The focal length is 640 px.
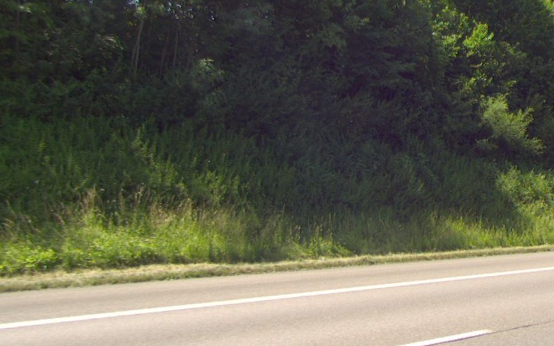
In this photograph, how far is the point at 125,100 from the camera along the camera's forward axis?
21172 millimetres

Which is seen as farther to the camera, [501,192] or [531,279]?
[501,192]

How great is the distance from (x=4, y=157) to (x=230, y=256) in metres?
6.22

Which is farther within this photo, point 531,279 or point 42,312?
point 531,279

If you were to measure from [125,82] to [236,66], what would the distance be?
427cm

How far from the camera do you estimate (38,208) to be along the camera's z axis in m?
16.5

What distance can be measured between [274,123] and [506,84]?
48.5 feet

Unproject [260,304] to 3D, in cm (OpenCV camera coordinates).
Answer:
(-23, 188, 954)

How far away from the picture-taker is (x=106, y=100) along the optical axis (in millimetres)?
21551

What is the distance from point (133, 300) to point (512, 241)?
15.8 m

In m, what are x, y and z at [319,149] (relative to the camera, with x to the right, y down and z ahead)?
(1.62, -0.81, 23.41)

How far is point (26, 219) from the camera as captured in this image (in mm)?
15873

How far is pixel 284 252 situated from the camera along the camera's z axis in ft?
56.6

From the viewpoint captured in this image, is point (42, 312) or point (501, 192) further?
point (501, 192)

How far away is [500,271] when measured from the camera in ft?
43.8

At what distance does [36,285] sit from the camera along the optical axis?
11811 mm

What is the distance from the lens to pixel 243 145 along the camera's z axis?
21.6 meters

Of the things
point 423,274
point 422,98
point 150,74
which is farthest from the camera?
point 422,98

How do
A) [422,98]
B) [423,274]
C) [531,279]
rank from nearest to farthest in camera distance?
[531,279], [423,274], [422,98]

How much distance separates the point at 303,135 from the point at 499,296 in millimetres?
15180

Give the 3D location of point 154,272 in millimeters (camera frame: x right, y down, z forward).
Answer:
(-2355, 1889, 13026)

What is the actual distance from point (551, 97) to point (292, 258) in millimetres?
23817

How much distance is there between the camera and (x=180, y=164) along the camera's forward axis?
1980 cm
